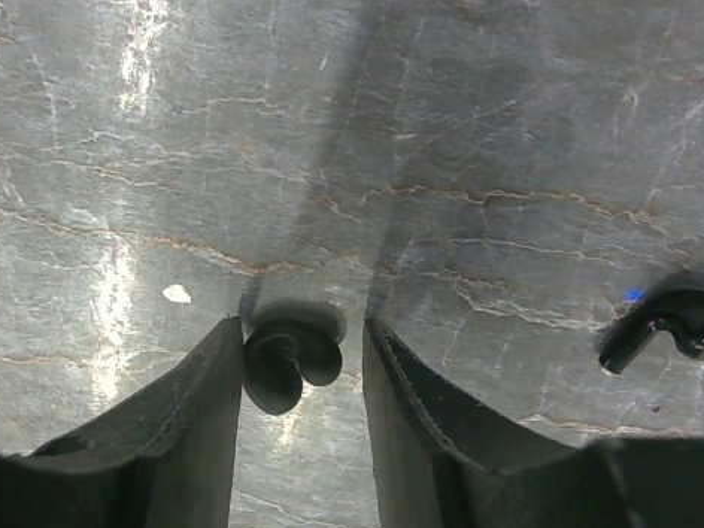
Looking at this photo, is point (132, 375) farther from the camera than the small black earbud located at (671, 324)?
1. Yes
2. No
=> 1
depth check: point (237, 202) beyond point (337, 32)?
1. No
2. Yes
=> 2
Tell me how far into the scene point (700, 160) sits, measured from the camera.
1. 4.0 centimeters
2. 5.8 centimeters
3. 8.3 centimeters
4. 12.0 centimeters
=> 4
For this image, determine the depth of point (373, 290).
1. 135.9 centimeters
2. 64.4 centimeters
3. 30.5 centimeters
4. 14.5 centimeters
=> 4
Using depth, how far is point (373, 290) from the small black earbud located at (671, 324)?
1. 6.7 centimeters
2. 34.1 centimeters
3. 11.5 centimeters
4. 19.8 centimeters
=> 1
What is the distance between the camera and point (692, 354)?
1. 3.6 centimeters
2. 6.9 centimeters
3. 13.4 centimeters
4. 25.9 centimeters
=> 3
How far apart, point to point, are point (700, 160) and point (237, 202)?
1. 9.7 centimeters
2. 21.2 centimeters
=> 1
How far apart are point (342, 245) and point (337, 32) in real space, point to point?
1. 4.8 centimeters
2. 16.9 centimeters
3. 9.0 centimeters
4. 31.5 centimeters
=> 1
